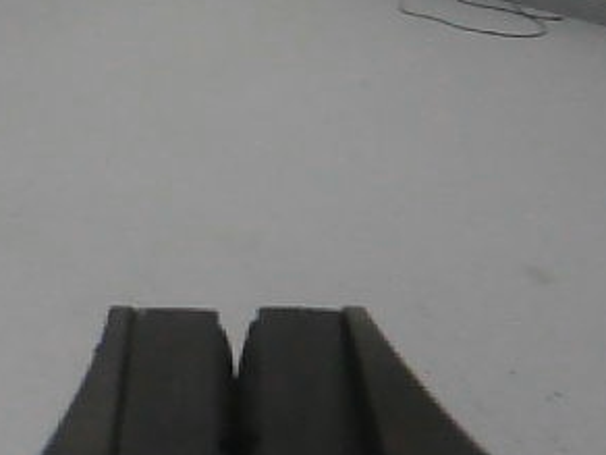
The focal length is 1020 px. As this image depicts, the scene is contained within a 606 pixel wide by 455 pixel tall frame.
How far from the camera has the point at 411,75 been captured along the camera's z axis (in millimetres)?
2849

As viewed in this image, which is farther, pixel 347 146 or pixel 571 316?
pixel 347 146

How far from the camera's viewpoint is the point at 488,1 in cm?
348.0

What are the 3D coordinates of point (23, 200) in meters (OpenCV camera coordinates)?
(-0.568, -0.053, 2.092)

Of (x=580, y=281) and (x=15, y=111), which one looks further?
(x=15, y=111)

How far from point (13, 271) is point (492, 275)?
2.883ft

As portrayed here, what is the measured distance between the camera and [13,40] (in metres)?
2.939

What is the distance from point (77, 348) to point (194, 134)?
2.864ft

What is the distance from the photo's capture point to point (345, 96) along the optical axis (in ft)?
8.818

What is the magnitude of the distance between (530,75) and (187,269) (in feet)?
4.584

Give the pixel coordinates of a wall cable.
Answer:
(476, 3)

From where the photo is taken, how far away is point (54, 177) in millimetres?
2193

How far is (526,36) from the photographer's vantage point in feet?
10.446

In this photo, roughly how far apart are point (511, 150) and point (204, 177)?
0.738 m

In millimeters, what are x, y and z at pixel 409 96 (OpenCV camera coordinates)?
(284, -343, 2713)

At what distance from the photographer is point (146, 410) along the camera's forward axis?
11.6 cm

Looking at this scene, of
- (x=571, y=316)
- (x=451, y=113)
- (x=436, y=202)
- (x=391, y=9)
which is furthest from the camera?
(x=391, y=9)

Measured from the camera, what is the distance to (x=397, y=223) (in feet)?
6.917
